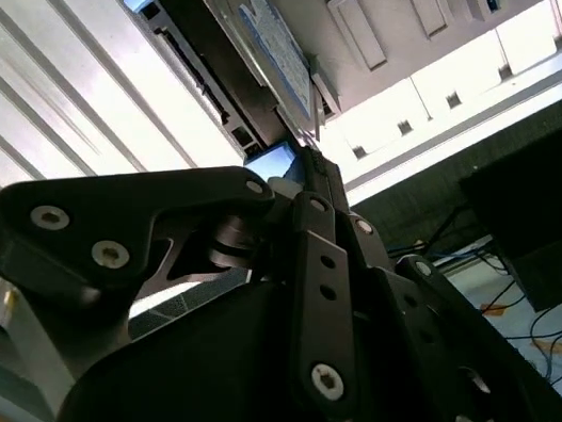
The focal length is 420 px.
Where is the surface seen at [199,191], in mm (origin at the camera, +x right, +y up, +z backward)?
(-19, 5, -101)

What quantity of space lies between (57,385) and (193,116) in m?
0.278

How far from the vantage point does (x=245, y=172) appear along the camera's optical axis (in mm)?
115

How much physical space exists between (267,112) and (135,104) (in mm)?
194

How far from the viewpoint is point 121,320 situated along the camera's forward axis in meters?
0.077

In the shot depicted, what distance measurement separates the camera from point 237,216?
107 millimetres

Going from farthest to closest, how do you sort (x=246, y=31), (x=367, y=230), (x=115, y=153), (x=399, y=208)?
(x=399, y=208) > (x=115, y=153) > (x=246, y=31) > (x=367, y=230)

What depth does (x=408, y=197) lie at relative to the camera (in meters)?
1.293

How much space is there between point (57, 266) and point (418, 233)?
1.390 m

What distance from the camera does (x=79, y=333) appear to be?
0.071m

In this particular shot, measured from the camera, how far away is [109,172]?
354mm

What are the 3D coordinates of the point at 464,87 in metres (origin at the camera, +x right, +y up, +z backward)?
(0.135, 0.091, -0.306)

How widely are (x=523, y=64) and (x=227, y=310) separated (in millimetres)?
309

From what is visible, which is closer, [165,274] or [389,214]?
[165,274]

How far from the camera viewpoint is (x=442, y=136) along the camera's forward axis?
0.329m

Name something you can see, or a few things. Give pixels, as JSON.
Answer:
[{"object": "disk", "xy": [265, 47]}]

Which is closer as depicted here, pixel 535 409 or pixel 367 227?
pixel 535 409

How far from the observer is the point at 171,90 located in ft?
1.025
